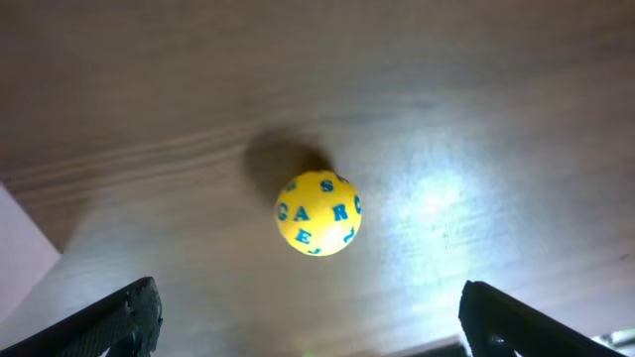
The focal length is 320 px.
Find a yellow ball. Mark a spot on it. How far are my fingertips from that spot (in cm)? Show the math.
Where the fingertips would meet: pixel (313, 295), depth: about 9.5 cm
Yellow ball: pixel (318, 204), depth: about 22.3 cm
Forward = object depth - fingertip depth = 22.3 - 9.5 = 12.8 cm
Right of the fingertips: about 0.3 cm
Down from the fingertips: about -1.6 cm
Total distance = sqrt(forward^2 + right^2 + down^2) = sqrt(12.8^2 + 0.3^2 + (-1.6)^2) = 12.9 cm
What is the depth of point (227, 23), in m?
0.217
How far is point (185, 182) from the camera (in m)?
0.263
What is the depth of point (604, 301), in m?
0.402
